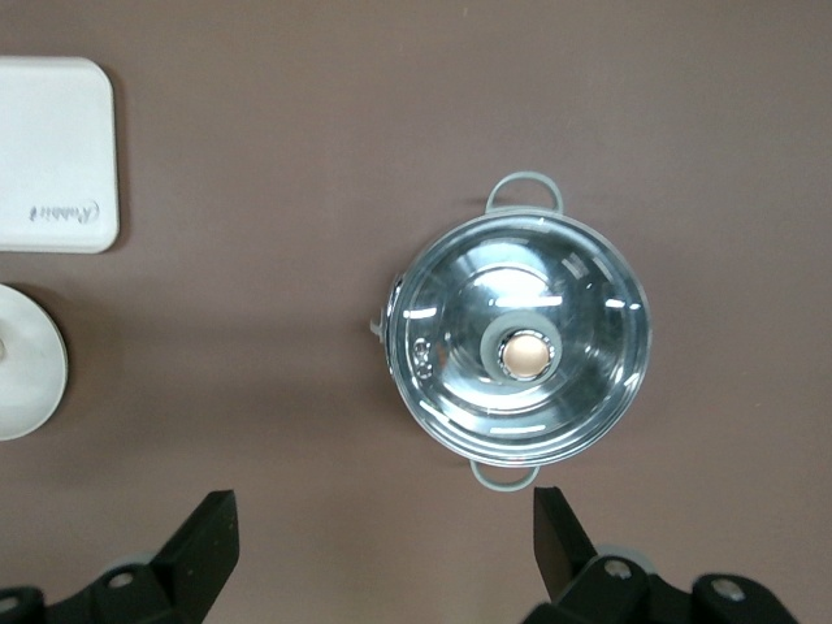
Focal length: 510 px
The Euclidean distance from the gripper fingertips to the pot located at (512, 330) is 278 millimetres.
